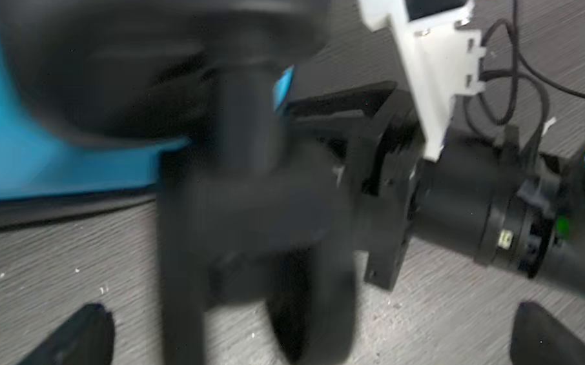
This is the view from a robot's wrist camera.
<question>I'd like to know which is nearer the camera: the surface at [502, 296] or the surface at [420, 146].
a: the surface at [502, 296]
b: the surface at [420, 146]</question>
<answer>b</answer>
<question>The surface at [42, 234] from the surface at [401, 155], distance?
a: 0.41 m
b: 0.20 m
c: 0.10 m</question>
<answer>b</answer>
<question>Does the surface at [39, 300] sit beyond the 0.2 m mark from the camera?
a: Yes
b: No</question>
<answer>a</answer>
